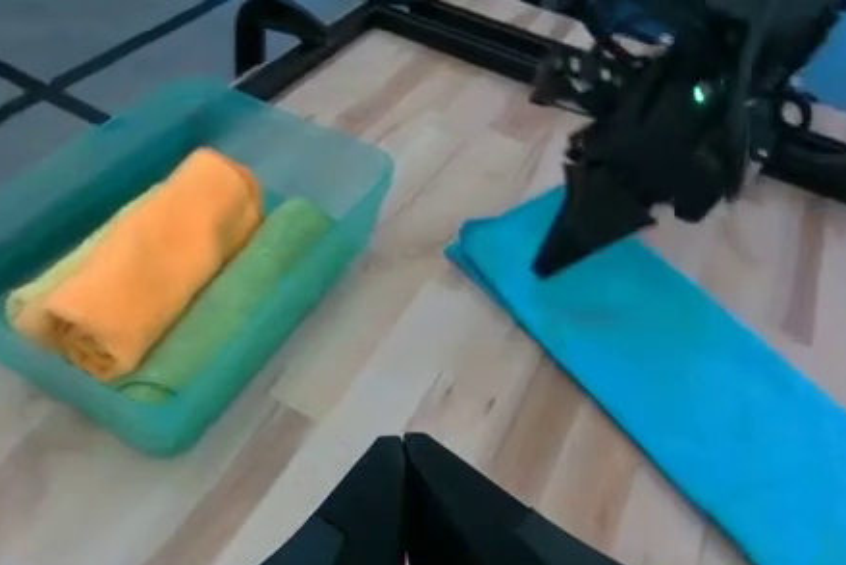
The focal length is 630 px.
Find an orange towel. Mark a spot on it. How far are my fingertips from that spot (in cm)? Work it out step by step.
Where the fingertips would meet: pixel (398, 463), depth ~ 11.0 cm
Orange towel: pixel (170, 242), depth ~ 35.1 cm
Ahead = object depth - fingertip depth = 35.1 - 11.0 = 24.1 cm
Right of the fingertips ~ -10.6 cm
Down from the fingertips ~ -8.2 cm
Distance = sqrt(ahead**2 + right**2 + down**2) = sqrt(24.1**2 + (-10.6)**2 + (-8.2)**2) = 27.6 cm
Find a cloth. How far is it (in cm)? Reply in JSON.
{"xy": [29, 301], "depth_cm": 33.0}
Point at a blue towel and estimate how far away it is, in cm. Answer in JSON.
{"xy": [833, 513], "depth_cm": 36.8}
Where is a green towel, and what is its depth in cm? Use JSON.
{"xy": [293, 228], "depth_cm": 39.4}
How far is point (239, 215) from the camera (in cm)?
39.2
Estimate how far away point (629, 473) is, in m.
0.374
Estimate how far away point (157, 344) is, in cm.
33.5
